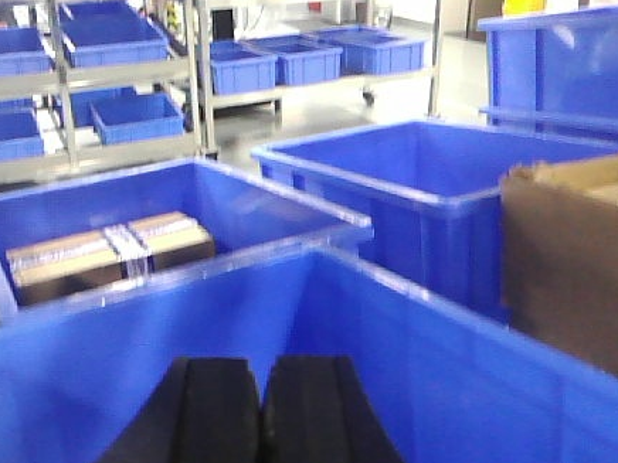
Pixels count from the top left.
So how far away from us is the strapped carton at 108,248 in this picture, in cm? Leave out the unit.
86.1
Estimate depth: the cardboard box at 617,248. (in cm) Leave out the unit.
57.6
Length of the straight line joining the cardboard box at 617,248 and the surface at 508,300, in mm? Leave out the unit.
163
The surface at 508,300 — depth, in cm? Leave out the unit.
72.2
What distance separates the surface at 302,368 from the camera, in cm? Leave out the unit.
10.8
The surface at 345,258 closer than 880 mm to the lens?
yes
